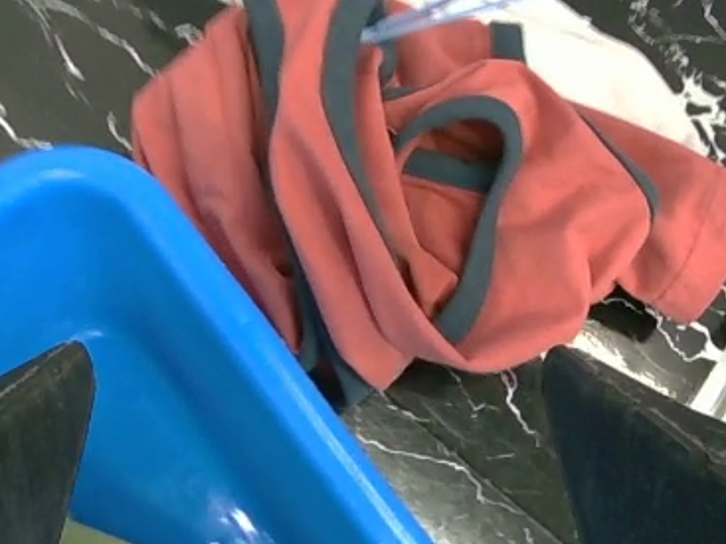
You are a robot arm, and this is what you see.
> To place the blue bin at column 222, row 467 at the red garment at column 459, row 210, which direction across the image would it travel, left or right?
right
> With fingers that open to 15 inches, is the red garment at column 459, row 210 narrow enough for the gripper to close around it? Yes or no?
yes
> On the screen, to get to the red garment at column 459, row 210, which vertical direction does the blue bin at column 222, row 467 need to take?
up
